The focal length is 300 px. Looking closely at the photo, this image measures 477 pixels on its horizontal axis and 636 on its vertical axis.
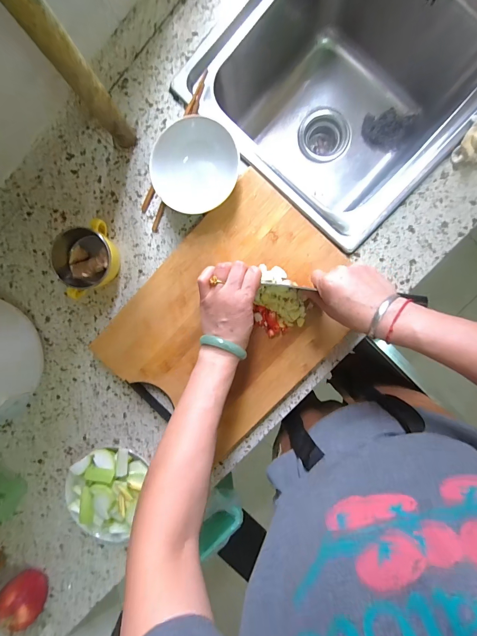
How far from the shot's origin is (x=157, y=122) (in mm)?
497

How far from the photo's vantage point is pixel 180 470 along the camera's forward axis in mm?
326

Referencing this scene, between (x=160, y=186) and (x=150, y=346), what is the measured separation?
25.0 cm

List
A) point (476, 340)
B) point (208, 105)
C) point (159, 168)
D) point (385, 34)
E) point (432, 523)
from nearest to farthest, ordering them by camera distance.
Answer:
point (432, 523) → point (476, 340) → point (159, 168) → point (208, 105) → point (385, 34)

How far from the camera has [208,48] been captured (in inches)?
18.77

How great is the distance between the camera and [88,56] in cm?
44.0

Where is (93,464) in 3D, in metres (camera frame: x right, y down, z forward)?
(-0.245, 0.247, 0.511)

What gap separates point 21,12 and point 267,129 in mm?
503

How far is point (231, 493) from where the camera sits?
1.978 feet

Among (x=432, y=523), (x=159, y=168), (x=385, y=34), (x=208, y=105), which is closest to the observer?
(x=432, y=523)

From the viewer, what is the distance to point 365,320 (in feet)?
1.16

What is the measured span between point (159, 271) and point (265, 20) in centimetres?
45.3

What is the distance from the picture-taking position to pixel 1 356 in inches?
17.60

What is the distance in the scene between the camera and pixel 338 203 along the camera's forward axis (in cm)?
67.0

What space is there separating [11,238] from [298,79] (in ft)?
2.19

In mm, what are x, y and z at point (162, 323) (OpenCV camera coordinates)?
(-125, 8, 499)

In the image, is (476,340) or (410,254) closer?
(476,340)

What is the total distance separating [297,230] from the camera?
469 mm

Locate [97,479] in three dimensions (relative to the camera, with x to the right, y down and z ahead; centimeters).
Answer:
(-23.3, 26.7, 50.0)

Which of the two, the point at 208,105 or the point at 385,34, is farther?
the point at 385,34

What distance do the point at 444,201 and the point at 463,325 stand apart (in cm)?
27.0

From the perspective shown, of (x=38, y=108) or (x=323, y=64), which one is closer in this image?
(x=38, y=108)

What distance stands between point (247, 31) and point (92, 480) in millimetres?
766
